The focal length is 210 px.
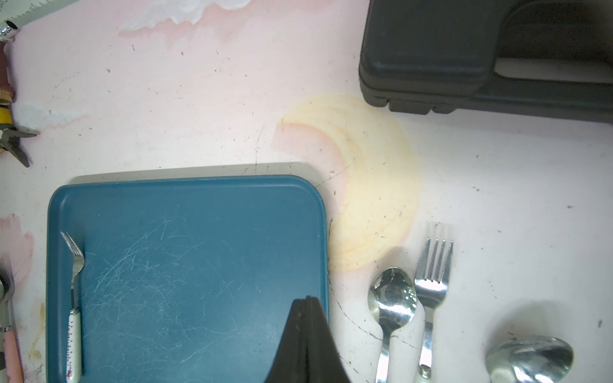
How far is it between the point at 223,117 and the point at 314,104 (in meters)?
0.10

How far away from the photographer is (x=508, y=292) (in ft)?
0.51

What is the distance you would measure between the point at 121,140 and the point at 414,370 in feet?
1.27

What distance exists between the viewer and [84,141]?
29.1cm

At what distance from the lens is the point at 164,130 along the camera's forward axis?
0.829 feet

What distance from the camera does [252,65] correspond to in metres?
0.22

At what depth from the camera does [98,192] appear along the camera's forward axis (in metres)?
0.28

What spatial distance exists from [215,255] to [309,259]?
0.10 metres

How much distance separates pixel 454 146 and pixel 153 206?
30.8cm

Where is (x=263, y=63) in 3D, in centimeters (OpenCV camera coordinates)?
(-4.0, -11.8, 21.8)

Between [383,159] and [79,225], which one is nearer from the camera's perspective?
[383,159]

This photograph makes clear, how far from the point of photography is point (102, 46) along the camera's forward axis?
28.6 cm

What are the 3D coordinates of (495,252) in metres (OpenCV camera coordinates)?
(0.143, 0.045, 0.160)

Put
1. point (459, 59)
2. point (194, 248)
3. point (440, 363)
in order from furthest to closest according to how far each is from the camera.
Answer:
point (194, 248)
point (440, 363)
point (459, 59)

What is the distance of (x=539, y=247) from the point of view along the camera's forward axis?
0.15 m

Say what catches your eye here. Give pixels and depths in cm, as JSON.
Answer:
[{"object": "fork", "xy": [75, 331], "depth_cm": 27.3}, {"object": "spoon", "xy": [392, 295], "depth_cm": 15.6}, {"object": "tray", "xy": [185, 232], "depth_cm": 23.6}]

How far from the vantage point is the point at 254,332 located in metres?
0.21

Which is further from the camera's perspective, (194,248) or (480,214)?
(194,248)
